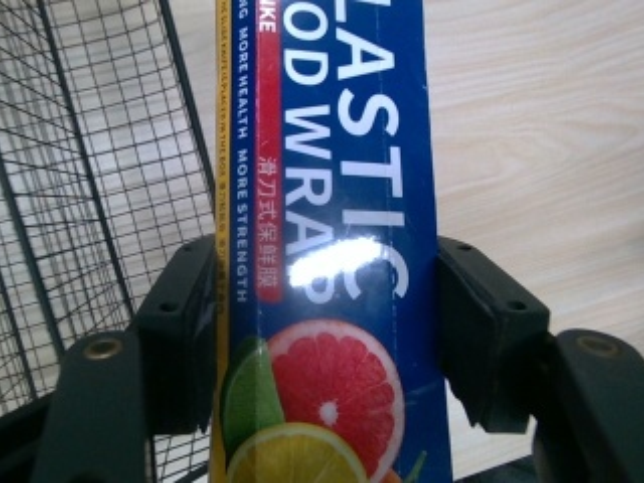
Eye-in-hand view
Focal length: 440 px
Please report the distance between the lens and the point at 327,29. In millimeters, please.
92 mm

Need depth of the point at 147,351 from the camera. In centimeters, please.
6.8 cm

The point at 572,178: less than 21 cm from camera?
No

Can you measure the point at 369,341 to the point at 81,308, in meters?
0.263 m

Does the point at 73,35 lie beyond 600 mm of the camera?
No

